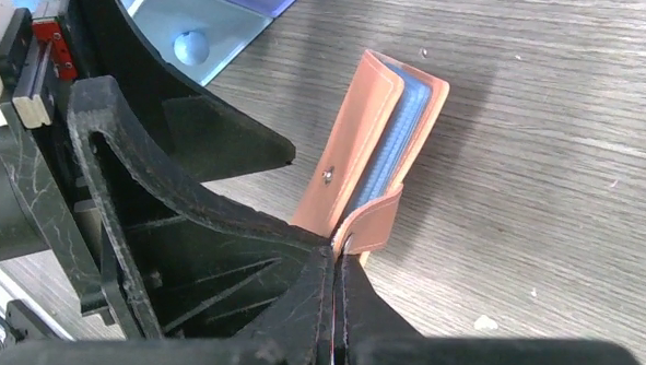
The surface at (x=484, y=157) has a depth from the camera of 21.1 centimetres.
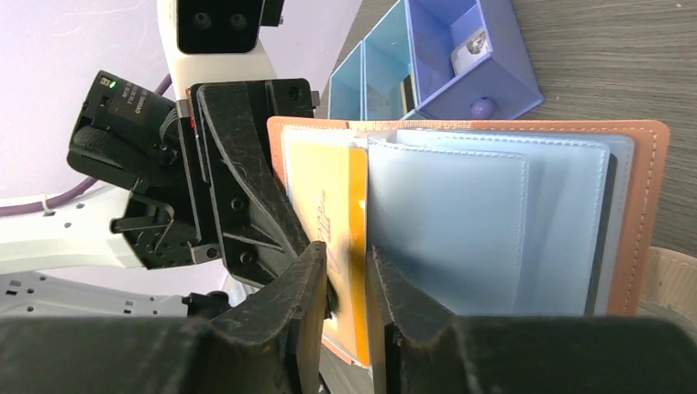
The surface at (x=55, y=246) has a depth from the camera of 31.1 centimetres.
